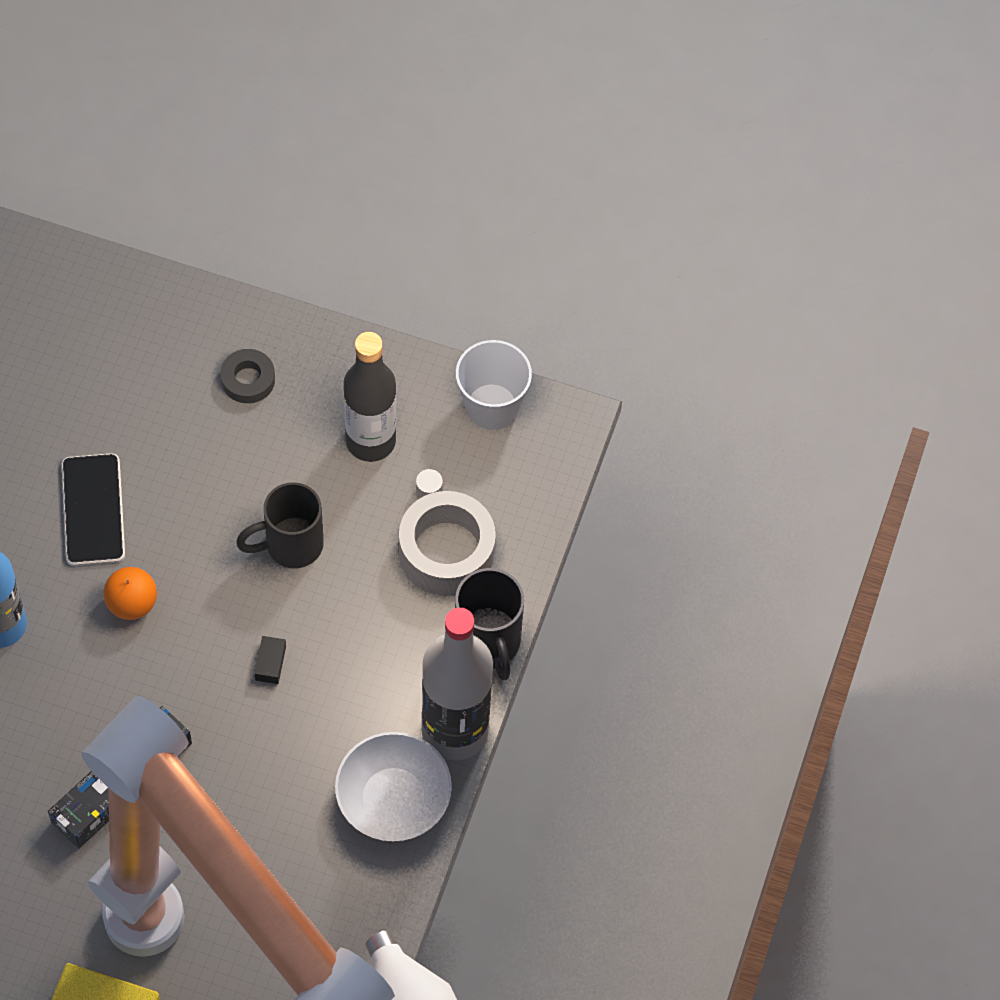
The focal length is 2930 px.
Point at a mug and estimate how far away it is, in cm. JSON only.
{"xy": [289, 526], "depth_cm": 342.5}
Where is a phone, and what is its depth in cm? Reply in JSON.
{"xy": [93, 509], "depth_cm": 342.2}
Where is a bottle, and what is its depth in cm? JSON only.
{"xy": [456, 689], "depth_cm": 313.2}
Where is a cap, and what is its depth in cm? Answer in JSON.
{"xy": [428, 483], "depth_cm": 342.6}
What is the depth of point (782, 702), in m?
4.077
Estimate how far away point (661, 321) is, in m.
4.343
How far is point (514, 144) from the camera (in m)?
4.474
